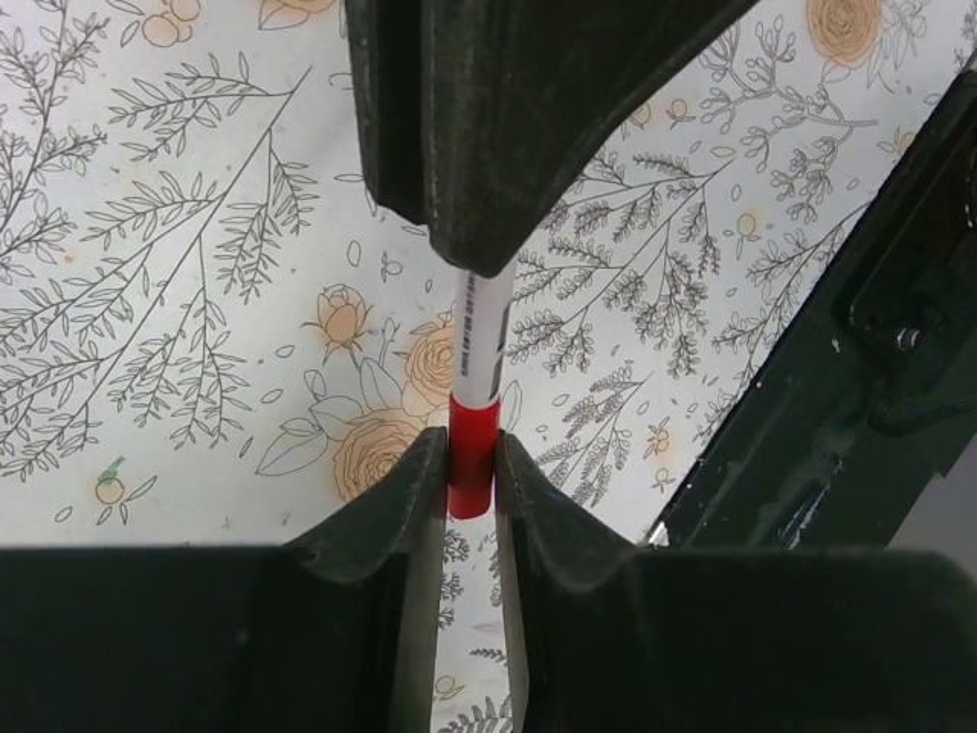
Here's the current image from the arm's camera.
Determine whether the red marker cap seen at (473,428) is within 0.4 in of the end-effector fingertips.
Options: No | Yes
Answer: No
